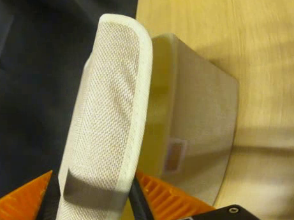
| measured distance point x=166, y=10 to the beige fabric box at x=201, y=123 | 38.0 cm |
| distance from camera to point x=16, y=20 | 60.1 cm |
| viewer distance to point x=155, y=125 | 18.9 cm |
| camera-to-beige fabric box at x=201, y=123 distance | 23.2 cm |
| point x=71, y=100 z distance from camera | 78.9 cm |
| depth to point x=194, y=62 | 22.0 cm |
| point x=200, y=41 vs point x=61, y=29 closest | point x=200, y=41 |
